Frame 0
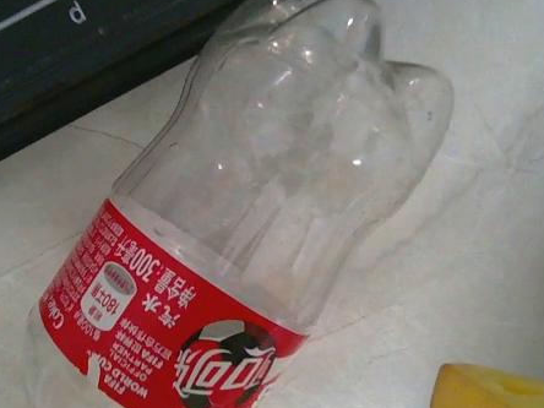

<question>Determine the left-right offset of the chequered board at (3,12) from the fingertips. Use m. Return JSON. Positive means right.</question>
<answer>{"right_m": -0.047}</answer>
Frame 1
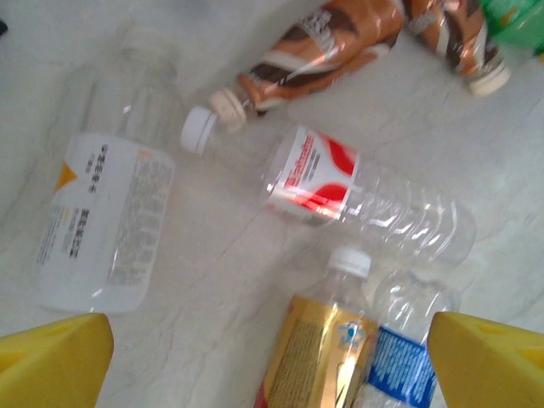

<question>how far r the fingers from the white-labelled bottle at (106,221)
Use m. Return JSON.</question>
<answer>{"answer_m": 0.132}</answer>
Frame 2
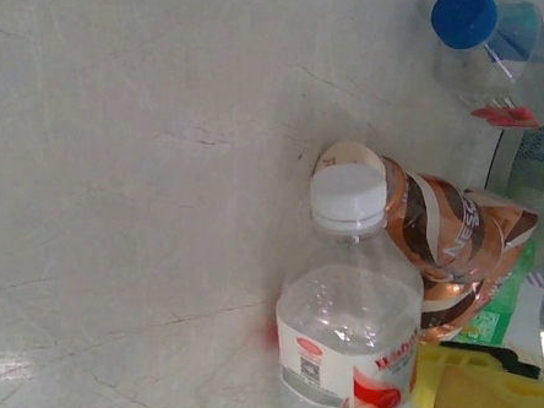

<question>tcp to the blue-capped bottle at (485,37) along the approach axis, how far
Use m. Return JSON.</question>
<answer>{"answer_m": 0.207}</answer>
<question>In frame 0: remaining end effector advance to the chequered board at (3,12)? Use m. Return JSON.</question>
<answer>{"answer_m": 0.052}</answer>
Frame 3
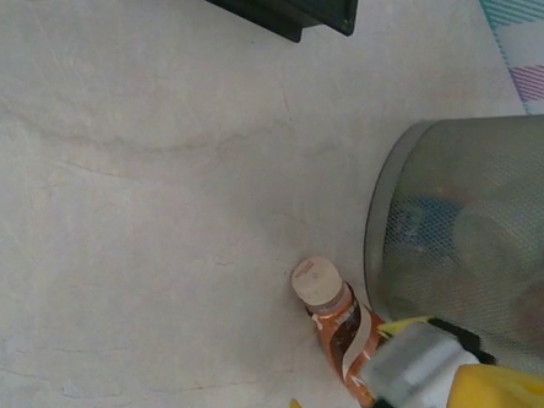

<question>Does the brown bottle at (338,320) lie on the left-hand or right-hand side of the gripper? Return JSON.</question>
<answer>{"answer": "right"}</answer>
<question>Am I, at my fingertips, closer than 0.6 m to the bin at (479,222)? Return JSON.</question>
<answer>{"answer": true}</answer>
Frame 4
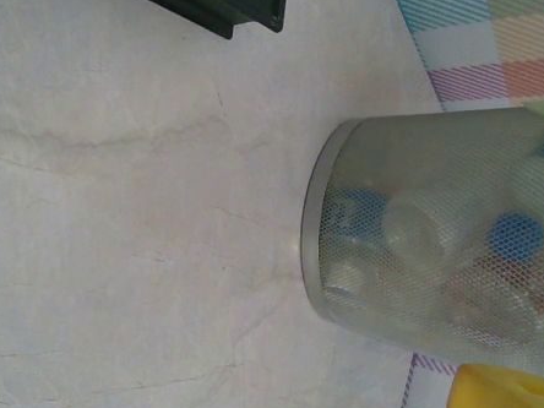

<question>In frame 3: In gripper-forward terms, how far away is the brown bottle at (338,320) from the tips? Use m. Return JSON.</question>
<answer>{"answer_m": 0.205}</answer>
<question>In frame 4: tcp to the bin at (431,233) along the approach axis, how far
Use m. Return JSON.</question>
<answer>{"answer_m": 0.244}</answer>
